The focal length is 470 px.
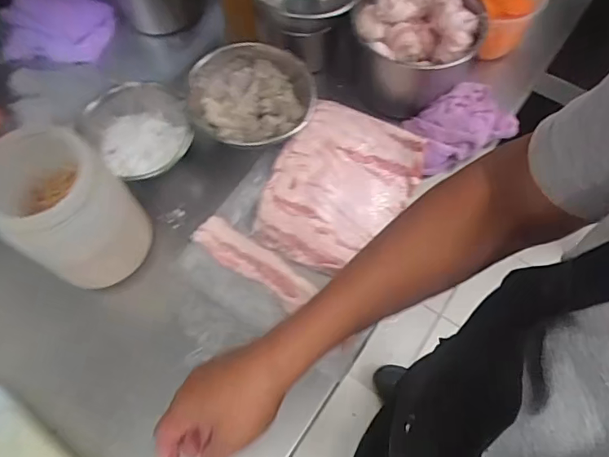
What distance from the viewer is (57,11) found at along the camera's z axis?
2.523ft

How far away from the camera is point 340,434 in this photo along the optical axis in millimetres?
1279

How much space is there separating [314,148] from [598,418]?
48.8 cm

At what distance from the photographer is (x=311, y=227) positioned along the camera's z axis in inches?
23.63

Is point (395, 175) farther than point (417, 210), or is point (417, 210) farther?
point (395, 175)

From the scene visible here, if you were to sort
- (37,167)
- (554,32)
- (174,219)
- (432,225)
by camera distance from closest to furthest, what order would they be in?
(432,225) → (37,167) → (174,219) → (554,32)

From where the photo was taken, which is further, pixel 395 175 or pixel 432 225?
pixel 395 175

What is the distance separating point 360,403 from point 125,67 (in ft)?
3.305

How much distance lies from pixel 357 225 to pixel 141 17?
480 millimetres

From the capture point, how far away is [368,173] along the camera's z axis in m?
0.639

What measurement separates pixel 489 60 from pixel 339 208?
345 millimetres

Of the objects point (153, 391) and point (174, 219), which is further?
point (174, 219)

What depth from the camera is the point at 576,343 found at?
0.217 meters

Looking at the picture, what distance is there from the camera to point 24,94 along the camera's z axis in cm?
68.8

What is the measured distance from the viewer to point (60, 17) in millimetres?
770

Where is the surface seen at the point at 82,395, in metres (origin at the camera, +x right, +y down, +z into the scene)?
(-0.255, 0.192, 0.545)

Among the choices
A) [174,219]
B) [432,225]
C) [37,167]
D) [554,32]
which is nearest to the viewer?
[432,225]

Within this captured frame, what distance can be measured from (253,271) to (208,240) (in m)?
0.074

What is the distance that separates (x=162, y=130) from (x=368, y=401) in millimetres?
957

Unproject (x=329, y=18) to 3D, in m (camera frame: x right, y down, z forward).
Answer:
(0.032, -0.267, 0.603)

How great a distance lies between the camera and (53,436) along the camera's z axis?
517 millimetres

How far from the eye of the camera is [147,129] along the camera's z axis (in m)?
0.658

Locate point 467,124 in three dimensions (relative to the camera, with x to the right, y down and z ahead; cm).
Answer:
(21.8, -13.9, 63.5)
